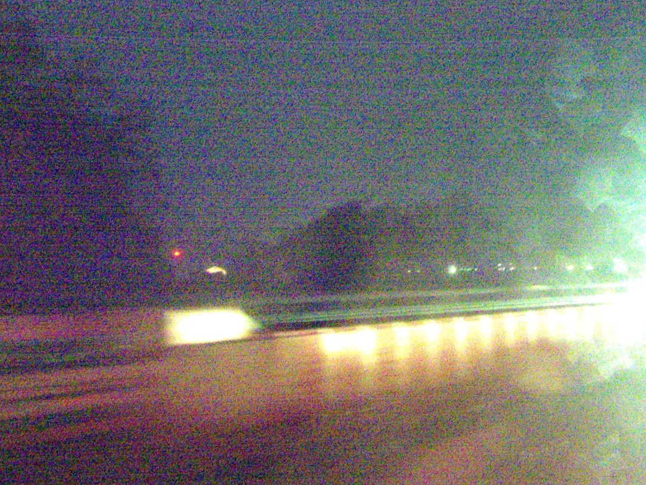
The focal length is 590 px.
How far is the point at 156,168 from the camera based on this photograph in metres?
55.1

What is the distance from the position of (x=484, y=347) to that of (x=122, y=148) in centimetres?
4271

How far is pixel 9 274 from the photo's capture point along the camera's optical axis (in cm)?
2927

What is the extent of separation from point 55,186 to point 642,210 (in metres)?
39.4

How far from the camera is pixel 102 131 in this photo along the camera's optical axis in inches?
1656

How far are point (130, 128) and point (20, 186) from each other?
12967 millimetres

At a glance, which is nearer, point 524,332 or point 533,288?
point 524,332

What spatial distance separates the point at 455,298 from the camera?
62.9 feet

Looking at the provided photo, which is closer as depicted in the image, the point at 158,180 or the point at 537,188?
the point at 537,188

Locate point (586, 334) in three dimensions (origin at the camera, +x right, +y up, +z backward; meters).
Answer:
(3.96, -1.32, -8.49)

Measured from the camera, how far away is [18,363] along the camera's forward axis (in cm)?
638

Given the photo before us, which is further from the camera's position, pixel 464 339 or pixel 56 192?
pixel 56 192

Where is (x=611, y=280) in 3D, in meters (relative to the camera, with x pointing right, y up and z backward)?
(11.14, -1.39, -21.78)

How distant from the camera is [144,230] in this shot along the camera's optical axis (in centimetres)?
5010

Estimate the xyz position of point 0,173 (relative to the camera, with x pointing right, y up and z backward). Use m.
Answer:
(-17.70, 3.67, -34.79)

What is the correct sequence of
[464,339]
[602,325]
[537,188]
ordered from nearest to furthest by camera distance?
1. [537,188]
2. [464,339]
3. [602,325]

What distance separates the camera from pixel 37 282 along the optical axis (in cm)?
2716

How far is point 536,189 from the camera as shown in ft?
7.79

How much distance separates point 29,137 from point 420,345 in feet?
97.9

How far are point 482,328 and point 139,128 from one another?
44707mm

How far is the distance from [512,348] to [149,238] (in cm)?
4475

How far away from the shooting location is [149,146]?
55719 mm

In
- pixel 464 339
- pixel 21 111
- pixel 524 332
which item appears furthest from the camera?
pixel 21 111
